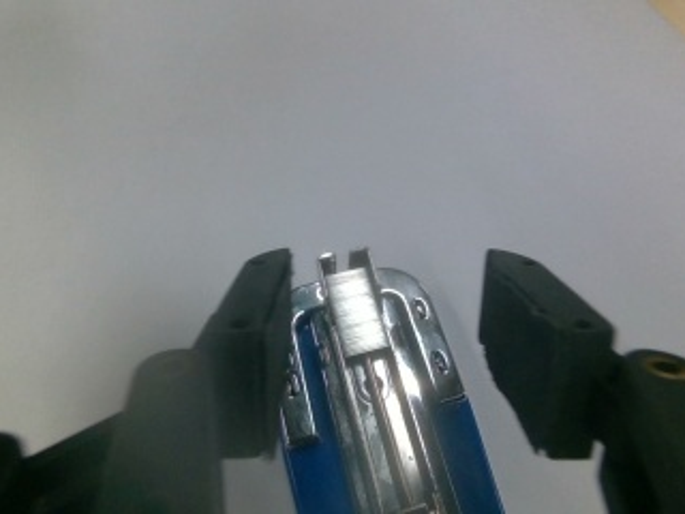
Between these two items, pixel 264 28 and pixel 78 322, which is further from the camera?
pixel 264 28

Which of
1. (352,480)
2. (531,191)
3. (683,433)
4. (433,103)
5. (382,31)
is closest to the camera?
(683,433)

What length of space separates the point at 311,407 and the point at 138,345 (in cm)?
6.7

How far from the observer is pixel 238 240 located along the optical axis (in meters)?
0.176

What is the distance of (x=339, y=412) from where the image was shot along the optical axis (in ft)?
0.401

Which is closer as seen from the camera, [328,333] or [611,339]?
[611,339]

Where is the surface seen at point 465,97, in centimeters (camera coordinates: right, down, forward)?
(5.6, -7.2, 21.0)

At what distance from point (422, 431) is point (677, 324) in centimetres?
10.3

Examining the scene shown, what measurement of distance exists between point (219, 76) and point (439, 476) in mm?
192

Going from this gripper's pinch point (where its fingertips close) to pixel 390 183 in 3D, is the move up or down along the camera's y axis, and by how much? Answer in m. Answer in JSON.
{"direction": "up", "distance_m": 0.036}

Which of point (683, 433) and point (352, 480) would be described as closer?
point (683, 433)

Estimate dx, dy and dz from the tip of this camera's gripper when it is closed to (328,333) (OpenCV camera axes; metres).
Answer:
(-0.013, 0.015, 0.016)

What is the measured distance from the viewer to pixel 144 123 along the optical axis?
206 mm

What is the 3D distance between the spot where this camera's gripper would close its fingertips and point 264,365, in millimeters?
45

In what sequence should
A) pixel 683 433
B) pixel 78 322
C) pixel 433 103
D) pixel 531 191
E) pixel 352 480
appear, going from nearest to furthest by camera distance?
pixel 683 433 < pixel 352 480 < pixel 78 322 < pixel 531 191 < pixel 433 103

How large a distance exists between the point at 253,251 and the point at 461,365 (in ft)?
0.275

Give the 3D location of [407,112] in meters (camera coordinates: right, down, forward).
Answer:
(0.029, -0.064, 0.206)

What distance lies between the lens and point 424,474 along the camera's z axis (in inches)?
4.54

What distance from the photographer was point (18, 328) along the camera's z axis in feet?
0.529

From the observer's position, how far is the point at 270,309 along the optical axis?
8.0 cm

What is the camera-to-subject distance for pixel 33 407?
148mm

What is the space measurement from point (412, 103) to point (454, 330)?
10.7cm

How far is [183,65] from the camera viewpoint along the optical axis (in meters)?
0.223

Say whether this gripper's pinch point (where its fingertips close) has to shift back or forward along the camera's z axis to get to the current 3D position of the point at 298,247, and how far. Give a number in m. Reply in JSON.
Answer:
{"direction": "forward", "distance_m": 0.062}

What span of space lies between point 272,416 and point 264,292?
0.071ft

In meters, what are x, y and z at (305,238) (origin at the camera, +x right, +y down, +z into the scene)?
(-0.014, -0.007, 0.176)

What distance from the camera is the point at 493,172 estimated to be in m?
0.190
